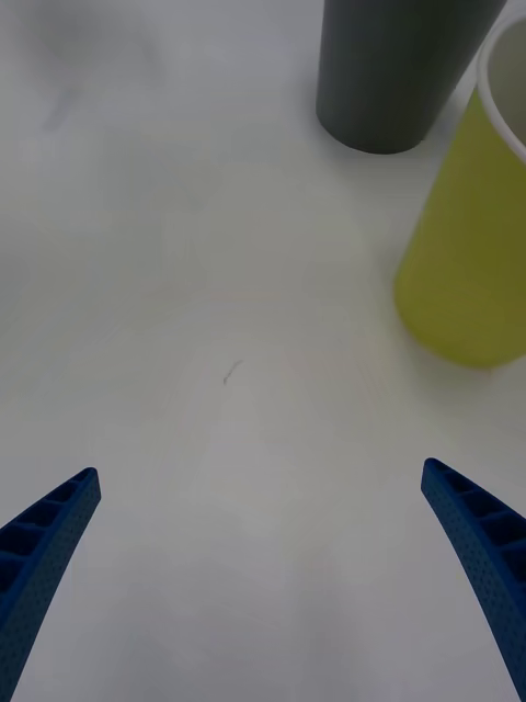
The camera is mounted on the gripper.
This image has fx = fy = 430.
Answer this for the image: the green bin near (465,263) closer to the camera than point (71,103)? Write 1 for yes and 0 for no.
1
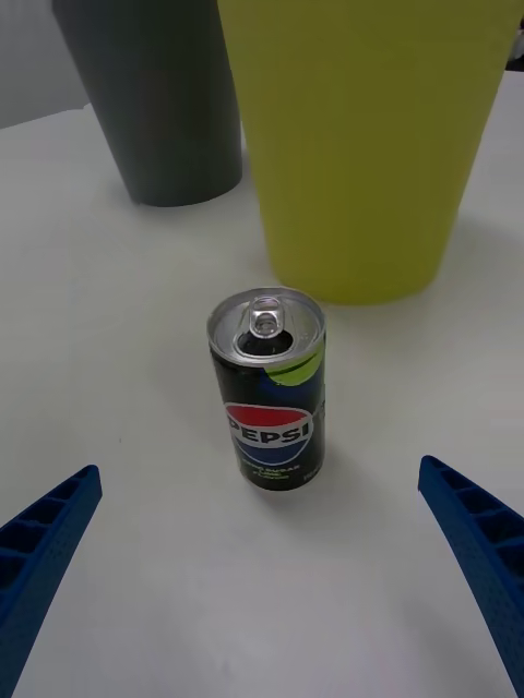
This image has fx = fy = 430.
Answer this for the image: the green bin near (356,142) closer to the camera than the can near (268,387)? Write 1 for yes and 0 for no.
0
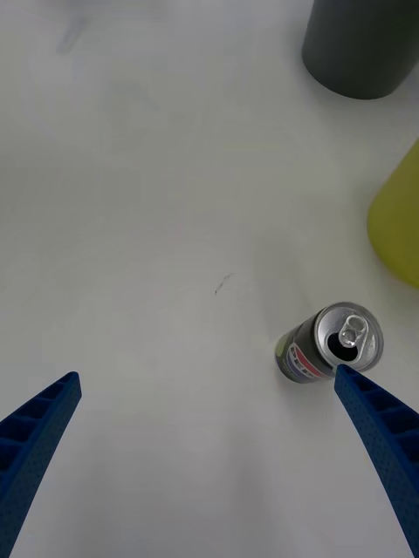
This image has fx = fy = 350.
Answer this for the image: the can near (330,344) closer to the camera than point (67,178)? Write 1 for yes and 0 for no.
1
